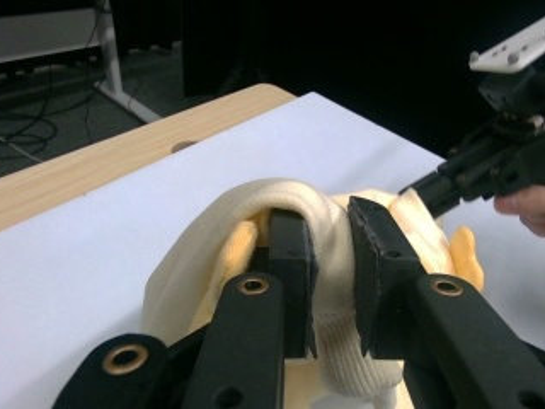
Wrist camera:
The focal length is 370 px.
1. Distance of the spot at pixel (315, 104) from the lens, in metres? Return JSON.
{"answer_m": 0.586}
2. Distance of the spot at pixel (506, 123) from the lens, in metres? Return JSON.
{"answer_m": 0.264}
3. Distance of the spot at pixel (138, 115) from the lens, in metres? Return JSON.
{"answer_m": 1.671}
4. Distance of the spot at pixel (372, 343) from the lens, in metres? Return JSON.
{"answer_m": 0.083}
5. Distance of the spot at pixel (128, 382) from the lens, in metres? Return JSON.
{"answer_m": 0.055}
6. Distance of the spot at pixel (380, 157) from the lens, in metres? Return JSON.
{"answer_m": 0.501}
